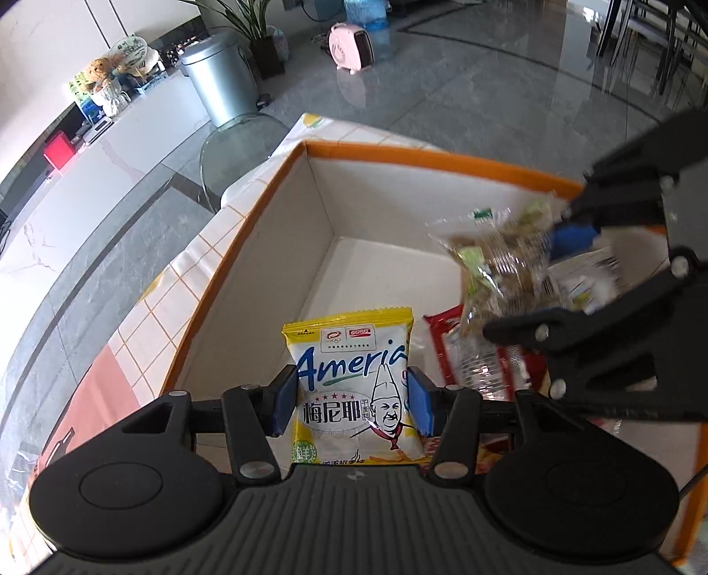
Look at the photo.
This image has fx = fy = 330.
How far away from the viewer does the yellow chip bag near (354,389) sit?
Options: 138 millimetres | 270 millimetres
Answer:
138 millimetres
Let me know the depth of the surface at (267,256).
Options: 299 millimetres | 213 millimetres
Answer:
213 millimetres
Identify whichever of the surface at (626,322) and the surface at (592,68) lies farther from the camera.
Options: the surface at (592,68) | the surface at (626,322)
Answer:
the surface at (592,68)
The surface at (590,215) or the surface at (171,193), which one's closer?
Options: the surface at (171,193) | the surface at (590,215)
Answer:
the surface at (590,215)
